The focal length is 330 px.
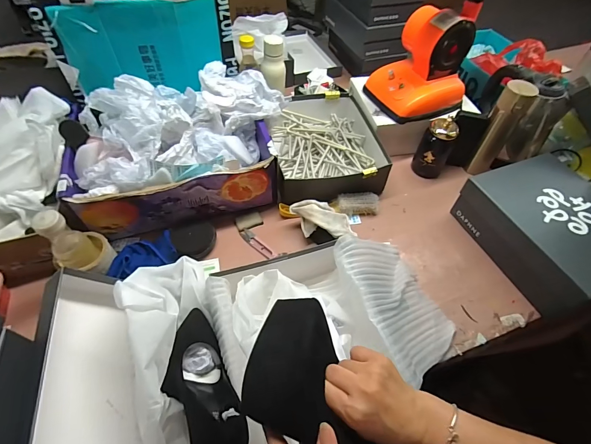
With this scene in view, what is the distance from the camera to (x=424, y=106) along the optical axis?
789 millimetres

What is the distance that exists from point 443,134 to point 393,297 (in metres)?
0.421

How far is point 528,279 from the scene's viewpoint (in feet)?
2.043

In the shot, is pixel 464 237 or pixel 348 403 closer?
pixel 348 403

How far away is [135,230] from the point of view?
2.316 feet

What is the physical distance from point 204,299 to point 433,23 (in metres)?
0.748

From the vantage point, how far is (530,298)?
633 mm

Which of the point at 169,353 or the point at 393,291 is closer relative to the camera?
the point at 169,353

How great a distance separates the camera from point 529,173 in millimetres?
693

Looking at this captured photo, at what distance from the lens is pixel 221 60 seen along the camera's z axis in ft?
2.448

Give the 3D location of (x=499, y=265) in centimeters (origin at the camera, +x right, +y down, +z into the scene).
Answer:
(43.0, 9.2, 68.3)

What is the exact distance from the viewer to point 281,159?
83.2 cm

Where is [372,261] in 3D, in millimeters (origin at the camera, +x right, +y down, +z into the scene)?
(145, 75, 614)

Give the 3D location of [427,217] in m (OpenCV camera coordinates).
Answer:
(0.314, -0.011, 0.774)

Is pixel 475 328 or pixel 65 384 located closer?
pixel 65 384

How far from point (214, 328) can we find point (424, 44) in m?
0.751

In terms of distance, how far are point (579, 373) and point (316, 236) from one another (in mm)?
705

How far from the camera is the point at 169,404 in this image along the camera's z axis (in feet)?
1.474

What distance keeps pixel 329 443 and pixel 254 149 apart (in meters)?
0.624

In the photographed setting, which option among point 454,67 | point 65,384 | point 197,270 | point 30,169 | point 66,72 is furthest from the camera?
point 454,67

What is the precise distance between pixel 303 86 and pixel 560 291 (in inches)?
31.19

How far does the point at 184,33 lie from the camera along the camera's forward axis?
695mm

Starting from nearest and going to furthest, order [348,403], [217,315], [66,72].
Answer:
[348,403], [217,315], [66,72]
